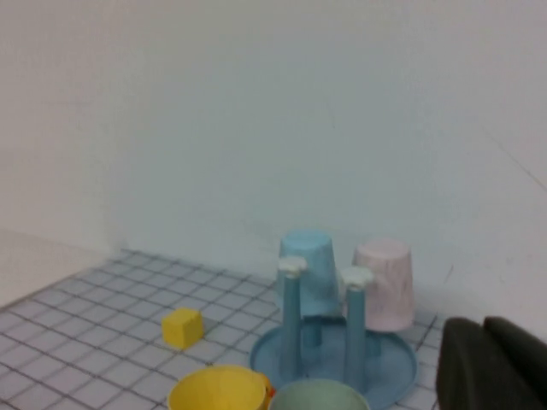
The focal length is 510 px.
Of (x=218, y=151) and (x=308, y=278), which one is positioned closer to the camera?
(x=308, y=278)

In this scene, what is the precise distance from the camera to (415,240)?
0.60m

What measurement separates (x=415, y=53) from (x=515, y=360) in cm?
49.6

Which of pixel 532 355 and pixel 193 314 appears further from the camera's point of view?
pixel 193 314

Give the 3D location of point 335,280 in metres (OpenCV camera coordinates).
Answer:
(0.069, 0.070, 0.520)

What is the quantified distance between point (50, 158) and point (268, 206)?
42.6 cm

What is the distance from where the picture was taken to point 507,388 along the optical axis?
0.263ft

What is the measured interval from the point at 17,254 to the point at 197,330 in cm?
44.6

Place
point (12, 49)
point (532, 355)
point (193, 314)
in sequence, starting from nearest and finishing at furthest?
point (532, 355) → point (193, 314) → point (12, 49)

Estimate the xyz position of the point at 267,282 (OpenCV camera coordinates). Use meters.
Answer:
(0.000, 0.098, 0.711)

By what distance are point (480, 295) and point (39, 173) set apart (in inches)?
28.99

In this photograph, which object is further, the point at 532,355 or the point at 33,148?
the point at 33,148

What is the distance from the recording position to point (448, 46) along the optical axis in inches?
20.40

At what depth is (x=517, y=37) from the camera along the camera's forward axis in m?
0.49

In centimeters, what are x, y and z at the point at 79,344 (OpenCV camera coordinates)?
(-21.3, 15.2, 59.2)

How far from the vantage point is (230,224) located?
734mm

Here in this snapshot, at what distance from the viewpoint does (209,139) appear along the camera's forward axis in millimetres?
702

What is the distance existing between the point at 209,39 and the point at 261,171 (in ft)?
0.58

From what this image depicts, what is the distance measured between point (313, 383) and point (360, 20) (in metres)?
0.38

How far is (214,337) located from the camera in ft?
1.94

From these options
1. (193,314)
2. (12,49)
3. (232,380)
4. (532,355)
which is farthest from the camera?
(12,49)

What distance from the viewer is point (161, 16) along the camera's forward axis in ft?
2.21

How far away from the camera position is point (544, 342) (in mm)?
568
